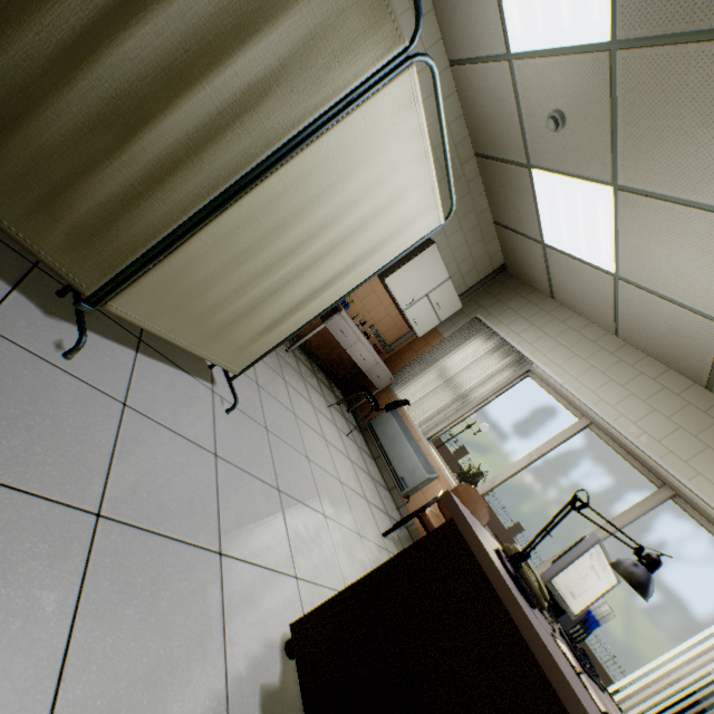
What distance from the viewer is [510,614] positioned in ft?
3.36

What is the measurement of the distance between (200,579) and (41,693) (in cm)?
52

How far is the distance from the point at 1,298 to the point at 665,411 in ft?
16.2

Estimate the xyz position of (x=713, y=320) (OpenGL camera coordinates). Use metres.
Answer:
(2.92, 0.30, -2.92)

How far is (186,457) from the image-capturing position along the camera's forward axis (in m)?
1.57

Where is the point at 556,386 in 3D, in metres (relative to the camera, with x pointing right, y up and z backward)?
(2.35, -0.35, -4.22)

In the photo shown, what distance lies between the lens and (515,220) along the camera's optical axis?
4539 millimetres

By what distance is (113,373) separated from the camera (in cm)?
150

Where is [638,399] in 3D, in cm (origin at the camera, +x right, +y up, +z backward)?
(294, -45, -373)

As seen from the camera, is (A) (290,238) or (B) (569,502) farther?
(A) (290,238)

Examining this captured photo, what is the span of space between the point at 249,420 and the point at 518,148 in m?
3.72

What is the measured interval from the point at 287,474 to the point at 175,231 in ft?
5.19

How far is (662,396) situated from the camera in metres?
3.64

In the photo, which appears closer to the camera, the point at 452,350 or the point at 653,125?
the point at 653,125

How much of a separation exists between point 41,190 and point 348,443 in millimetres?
3514

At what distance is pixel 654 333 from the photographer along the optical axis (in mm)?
3611

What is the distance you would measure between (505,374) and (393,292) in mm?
1791

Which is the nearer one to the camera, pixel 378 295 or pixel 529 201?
pixel 529 201

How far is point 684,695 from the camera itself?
8.42ft

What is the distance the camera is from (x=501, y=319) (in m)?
5.23

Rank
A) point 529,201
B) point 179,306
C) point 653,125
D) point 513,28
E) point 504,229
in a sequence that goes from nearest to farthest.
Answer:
point 179,306 → point 653,125 → point 513,28 → point 529,201 → point 504,229

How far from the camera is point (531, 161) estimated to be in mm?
3605

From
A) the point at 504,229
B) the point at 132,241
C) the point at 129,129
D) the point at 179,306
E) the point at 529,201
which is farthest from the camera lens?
the point at 504,229
